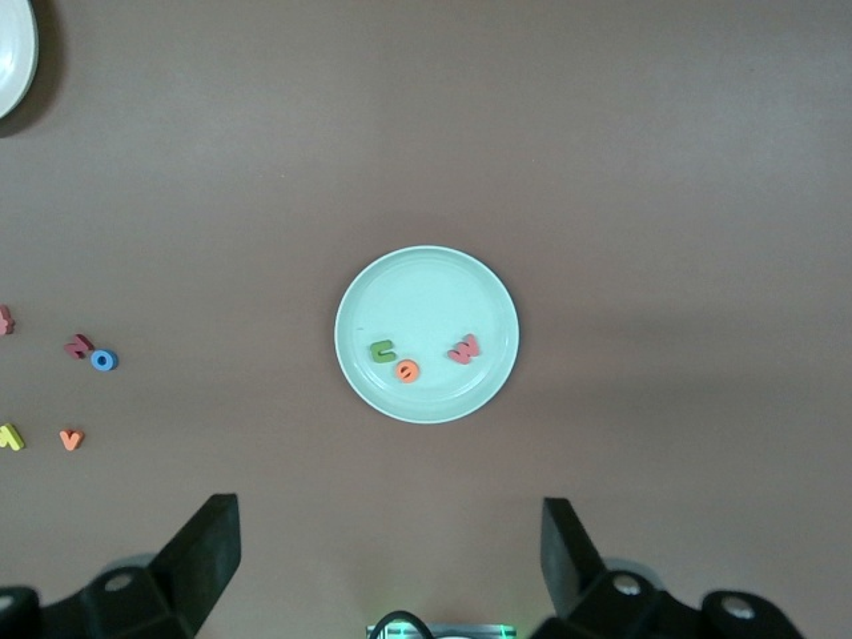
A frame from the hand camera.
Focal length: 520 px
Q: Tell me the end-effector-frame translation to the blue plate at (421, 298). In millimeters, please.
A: Right by 6mm / up by 38mm / forward by 410mm
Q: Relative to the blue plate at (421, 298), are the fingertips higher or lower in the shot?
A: Lower
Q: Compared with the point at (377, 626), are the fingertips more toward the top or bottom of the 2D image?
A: Top
